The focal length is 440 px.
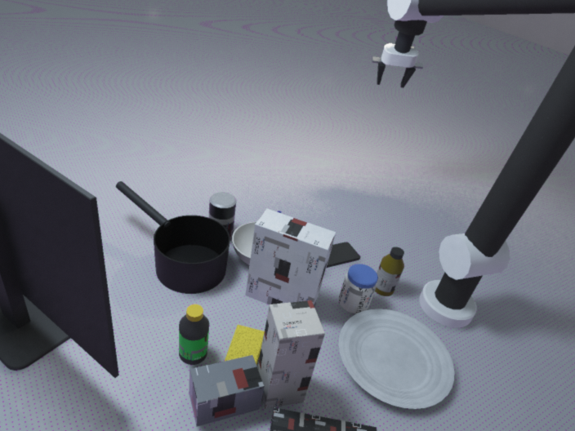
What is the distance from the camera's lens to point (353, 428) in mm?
754

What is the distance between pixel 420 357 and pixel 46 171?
786 mm

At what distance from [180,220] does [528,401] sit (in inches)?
32.94

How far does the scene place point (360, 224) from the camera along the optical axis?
4.255ft

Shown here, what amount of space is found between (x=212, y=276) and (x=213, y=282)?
0.079 feet

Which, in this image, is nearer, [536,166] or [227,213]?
[536,166]

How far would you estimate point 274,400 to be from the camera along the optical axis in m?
0.79

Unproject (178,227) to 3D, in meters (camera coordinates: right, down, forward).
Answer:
(-0.263, 0.029, 1.063)

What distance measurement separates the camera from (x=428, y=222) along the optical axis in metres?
1.36

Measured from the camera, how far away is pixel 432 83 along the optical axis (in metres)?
2.46

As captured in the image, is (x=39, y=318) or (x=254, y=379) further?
(x=39, y=318)

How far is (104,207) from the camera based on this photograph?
3.875 feet

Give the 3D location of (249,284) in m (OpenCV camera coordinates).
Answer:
(-0.085, 0.153, 0.983)

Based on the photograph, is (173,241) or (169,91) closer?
(173,241)

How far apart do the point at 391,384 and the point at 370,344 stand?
0.10 metres

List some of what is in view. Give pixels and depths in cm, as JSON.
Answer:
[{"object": "bottle", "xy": [193, 335], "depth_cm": 79.5}, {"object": "pot", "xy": [186, 247], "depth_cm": 110.0}]

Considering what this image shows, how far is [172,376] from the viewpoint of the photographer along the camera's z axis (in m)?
0.82

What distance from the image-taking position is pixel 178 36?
8.163 feet
